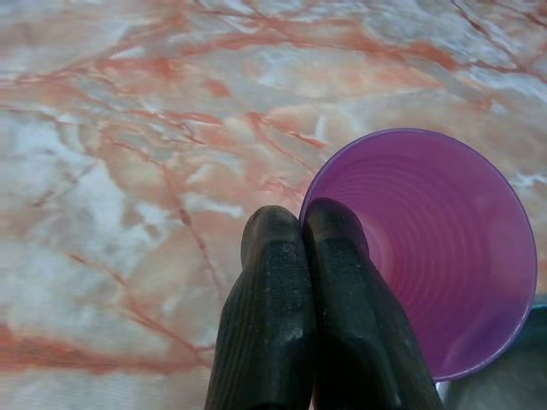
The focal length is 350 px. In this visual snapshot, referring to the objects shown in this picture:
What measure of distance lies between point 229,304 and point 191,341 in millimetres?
121

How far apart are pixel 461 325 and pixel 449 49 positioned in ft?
1.292

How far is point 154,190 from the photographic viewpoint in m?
0.219

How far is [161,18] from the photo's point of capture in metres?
0.339

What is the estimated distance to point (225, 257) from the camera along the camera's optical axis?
201 millimetres

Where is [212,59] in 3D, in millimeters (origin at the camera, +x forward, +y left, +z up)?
(312, 56, 134)

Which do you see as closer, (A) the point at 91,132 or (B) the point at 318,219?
(B) the point at 318,219

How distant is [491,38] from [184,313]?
0.507 m

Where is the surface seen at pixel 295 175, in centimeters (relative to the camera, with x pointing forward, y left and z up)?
(24.7, -1.5, 2.3)

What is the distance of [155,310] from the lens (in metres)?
0.177

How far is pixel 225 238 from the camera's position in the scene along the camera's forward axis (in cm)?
20.8

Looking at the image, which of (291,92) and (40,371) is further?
(291,92)

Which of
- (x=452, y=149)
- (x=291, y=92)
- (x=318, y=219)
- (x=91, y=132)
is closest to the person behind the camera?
(x=318, y=219)

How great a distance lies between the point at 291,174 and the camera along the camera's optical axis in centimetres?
24.7

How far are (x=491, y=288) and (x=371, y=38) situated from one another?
350 mm

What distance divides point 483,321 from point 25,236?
0.715 feet

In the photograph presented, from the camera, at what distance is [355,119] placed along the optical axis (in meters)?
0.297

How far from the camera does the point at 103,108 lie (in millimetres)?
253

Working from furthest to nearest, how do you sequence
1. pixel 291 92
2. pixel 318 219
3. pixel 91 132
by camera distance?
pixel 291 92, pixel 91 132, pixel 318 219

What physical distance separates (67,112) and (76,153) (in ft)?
0.138

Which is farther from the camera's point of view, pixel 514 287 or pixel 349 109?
pixel 349 109

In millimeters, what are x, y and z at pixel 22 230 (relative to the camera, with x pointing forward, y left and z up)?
(190, 138, -12)

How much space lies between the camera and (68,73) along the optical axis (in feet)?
0.884
